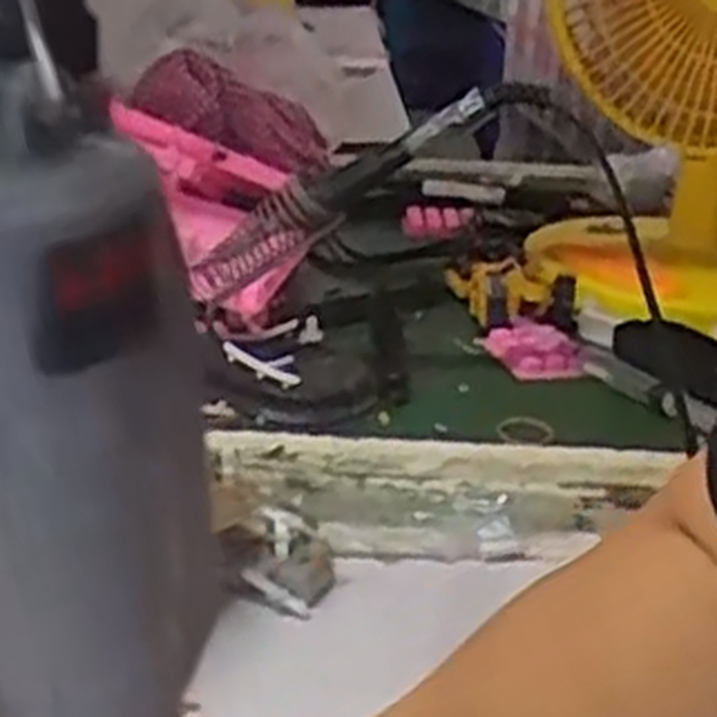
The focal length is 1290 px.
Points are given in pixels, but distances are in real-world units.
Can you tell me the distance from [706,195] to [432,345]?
250 millimetres

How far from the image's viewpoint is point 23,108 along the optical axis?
10.1 cm

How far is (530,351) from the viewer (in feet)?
2.51

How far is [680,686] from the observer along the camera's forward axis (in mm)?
298

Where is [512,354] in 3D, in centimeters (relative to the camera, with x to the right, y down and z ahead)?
(9.1, -0.2, 76.9)

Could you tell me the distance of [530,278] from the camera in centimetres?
84.5

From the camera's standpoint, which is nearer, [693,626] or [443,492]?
[693,626]

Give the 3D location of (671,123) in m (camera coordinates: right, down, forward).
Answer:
(0.189, -0.142, 0.799)

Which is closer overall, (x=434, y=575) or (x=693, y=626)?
(x=693, y=626)

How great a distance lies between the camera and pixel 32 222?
10.1cm

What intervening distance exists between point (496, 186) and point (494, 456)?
0.49m

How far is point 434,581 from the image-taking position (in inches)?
22.16

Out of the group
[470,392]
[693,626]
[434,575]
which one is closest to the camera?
[693,626]

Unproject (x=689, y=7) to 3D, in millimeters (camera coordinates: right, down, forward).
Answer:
(191, -203, 766)

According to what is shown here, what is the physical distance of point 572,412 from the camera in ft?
2.30

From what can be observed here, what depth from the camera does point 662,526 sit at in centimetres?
36.7

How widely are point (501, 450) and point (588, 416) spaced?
0.08 meters

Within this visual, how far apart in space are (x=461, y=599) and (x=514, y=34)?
5.388 ft

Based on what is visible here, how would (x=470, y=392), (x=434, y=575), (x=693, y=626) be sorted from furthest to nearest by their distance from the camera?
(x=470, y=392) > (x=434, y=575) > (x=693, y=626)

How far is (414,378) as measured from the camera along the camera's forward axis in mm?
739

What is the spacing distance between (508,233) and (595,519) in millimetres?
375

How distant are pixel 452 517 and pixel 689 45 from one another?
1.144 feet
